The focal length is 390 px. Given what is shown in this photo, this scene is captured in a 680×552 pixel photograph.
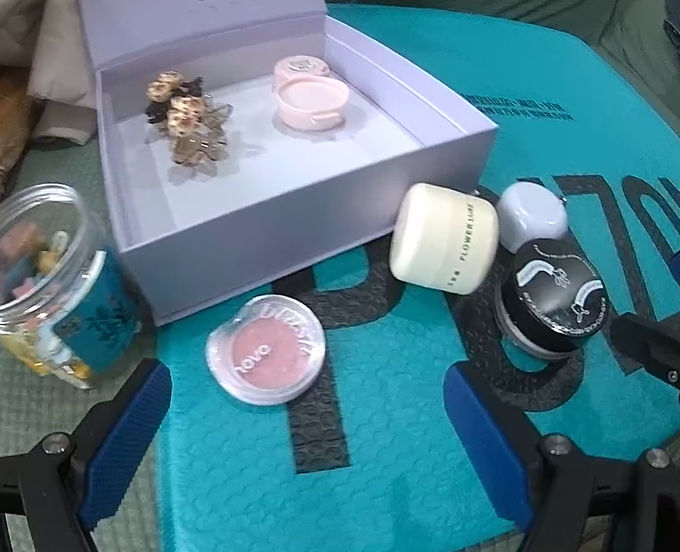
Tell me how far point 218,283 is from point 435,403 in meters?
0.121

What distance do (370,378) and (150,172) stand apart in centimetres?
20.2

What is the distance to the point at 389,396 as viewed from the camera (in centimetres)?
17.9

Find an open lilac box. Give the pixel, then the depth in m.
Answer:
(296,215), 0.181 m

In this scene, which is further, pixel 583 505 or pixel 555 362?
pixel 555 362

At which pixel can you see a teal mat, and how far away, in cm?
(321, 481), 15.2 cm

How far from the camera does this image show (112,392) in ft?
0.546

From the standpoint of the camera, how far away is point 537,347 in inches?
7.23

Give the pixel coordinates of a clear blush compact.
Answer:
(265,348)

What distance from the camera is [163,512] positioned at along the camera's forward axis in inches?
5.29

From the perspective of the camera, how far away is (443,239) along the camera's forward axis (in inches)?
7.08

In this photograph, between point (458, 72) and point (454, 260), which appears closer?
point (454, 260)

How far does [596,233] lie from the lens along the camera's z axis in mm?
257

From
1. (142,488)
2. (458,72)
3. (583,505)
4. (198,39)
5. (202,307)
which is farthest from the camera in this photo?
(458,72)

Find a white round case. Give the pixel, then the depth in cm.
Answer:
[534, 218], 21.1 cm

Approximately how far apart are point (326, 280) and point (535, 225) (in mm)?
128

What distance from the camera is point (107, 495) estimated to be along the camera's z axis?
0.205 ft

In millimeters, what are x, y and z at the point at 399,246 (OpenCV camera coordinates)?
(30, -15, 196)

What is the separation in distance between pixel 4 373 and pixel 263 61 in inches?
12.72

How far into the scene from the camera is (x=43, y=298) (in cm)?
12.2

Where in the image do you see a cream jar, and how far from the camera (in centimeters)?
(442,240), 18.0 centimeters

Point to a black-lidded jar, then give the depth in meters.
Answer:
(553, 297), 0.179 meters

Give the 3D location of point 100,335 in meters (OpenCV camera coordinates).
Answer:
(-0.107, 0.028, 0.151)
